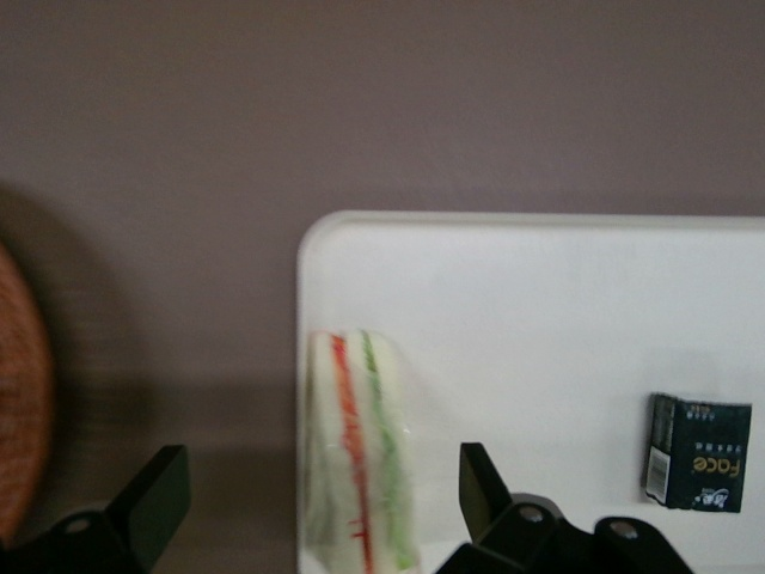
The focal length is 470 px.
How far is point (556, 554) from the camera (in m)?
0.097
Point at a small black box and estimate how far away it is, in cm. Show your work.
Position in the image: (701, 452)
Edge pixels: (690, 509), (702, 402)
Apparent size = √((702 − 690)² + (509 − 402)²) = 108 px
Physical size ≈ 7.0 cm
Depth = focal length × physical size ÷ apparent size = 470 × 7.0 ÷ 108 = 30.5 cm
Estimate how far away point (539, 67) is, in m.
0.319
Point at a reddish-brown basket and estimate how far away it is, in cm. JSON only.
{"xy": [18, 394], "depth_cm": 26.0}
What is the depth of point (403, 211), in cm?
31.3
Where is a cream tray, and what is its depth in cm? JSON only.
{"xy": [539, 312], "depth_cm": 31.8}
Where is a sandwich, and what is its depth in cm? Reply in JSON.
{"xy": [357, 443], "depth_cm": 28.1}
